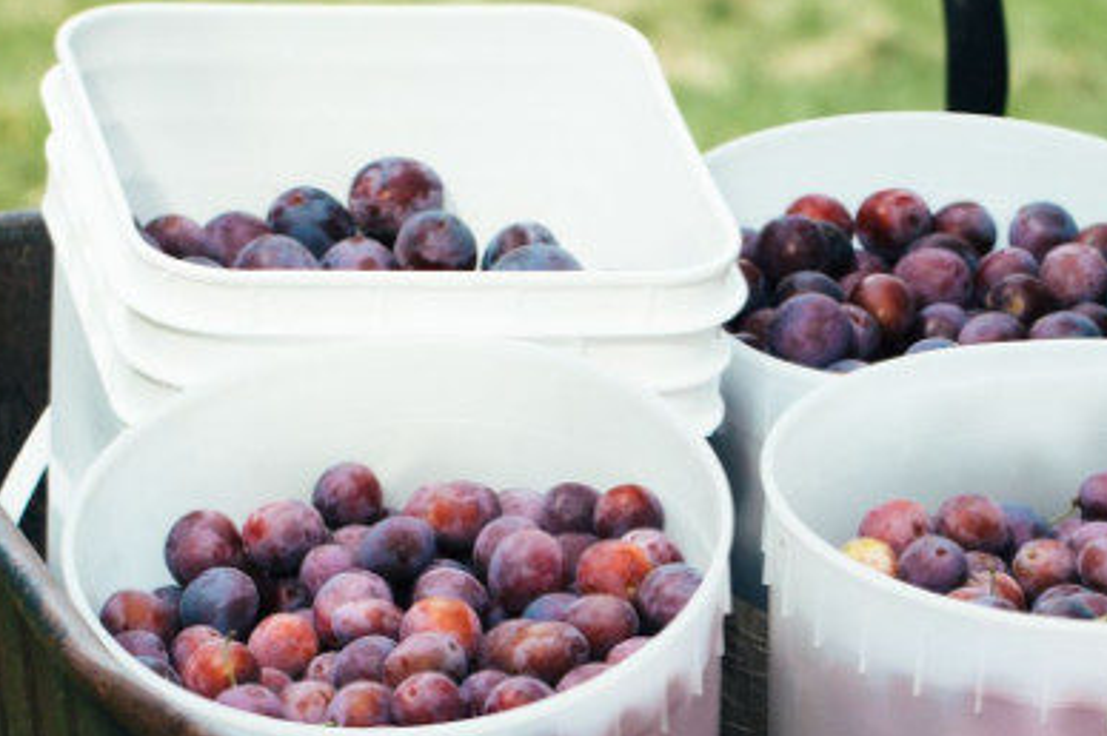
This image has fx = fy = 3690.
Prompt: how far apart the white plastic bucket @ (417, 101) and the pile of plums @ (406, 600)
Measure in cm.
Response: About 31 centimeters

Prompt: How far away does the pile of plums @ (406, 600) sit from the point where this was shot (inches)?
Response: About 55 inches

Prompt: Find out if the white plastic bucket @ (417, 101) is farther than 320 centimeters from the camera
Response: No

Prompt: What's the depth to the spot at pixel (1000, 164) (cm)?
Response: About 168 centimeters

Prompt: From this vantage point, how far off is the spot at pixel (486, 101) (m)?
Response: About 1.63 meters

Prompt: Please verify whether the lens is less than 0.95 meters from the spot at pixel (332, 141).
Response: No

